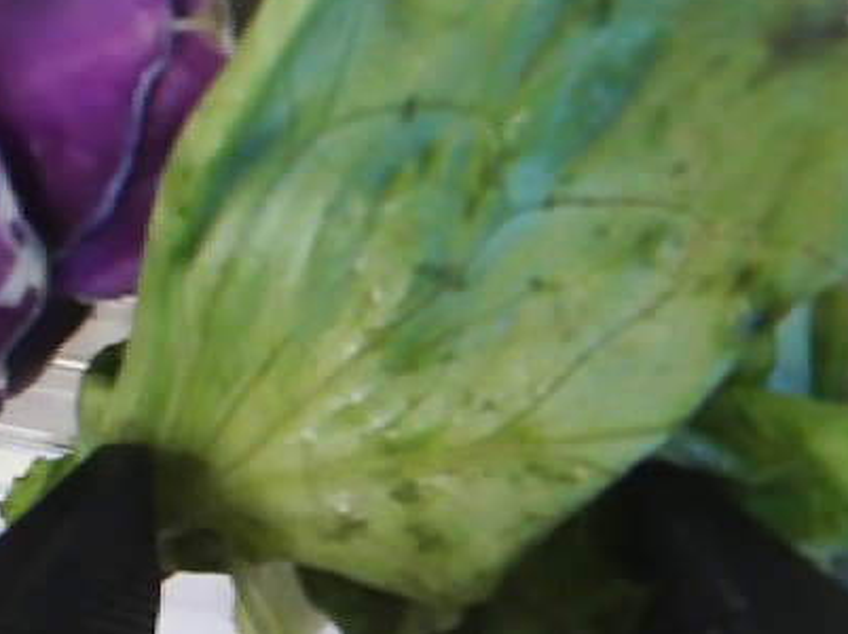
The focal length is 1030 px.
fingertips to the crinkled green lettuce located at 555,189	4.8 cm
